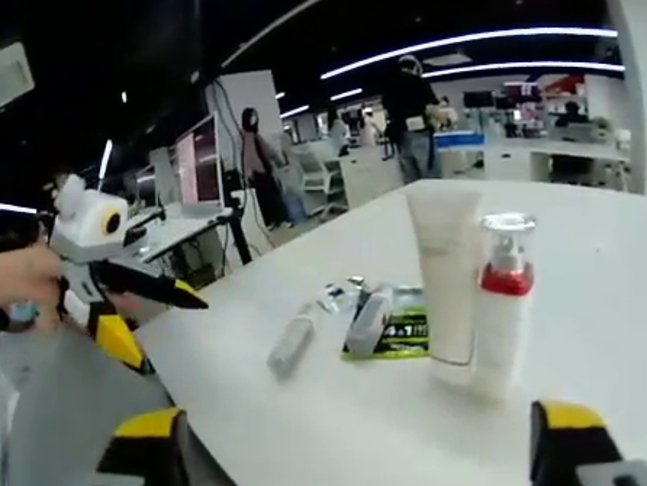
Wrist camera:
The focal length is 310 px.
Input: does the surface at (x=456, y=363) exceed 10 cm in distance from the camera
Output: Yes
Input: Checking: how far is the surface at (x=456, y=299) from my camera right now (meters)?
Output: 0.218 m
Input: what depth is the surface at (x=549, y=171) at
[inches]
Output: 86.8 in
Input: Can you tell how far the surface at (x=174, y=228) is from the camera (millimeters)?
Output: 742 mm
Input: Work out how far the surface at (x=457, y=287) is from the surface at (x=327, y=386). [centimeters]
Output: 17.6 cm
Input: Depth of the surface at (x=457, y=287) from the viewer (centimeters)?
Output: 21.4 cm
